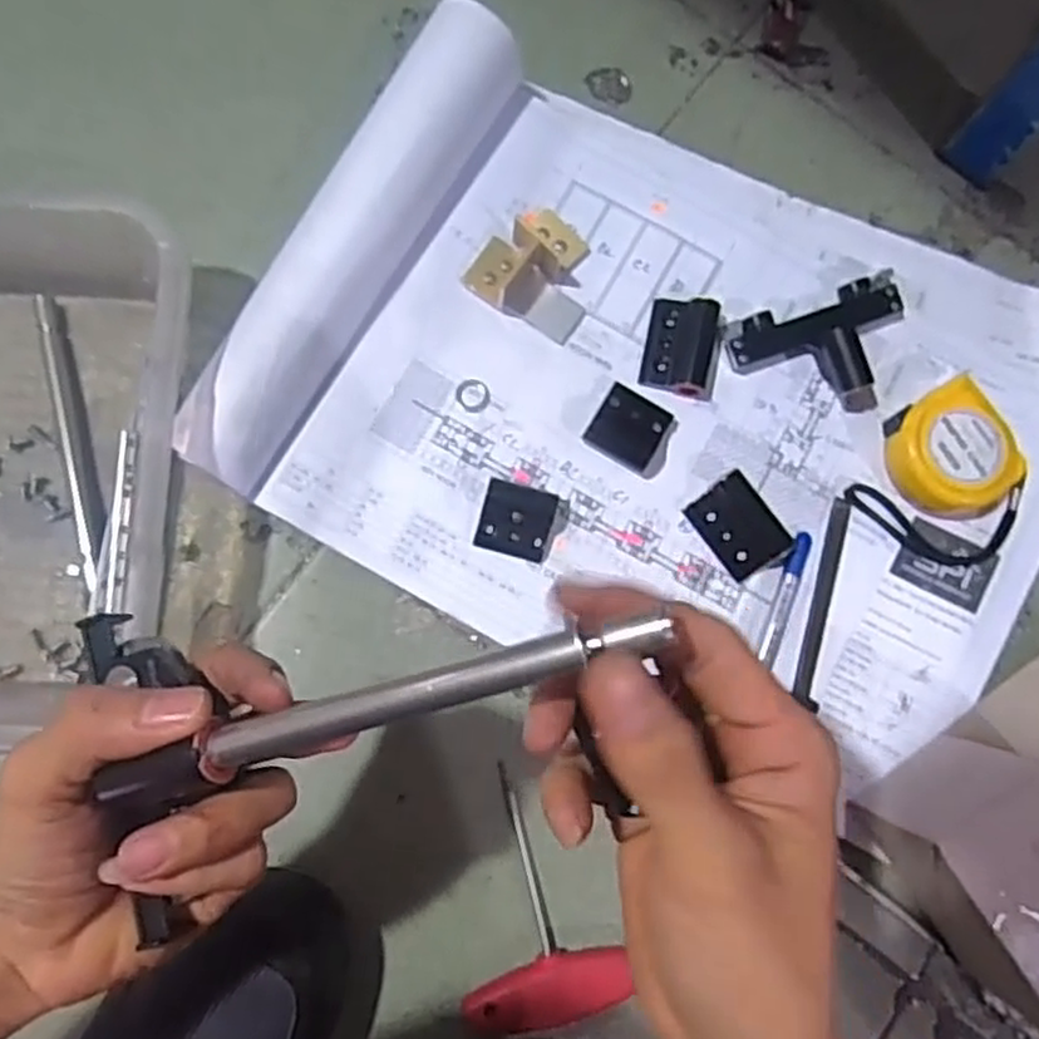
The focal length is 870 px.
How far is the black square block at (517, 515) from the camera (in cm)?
48.5
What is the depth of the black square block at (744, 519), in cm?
49.7
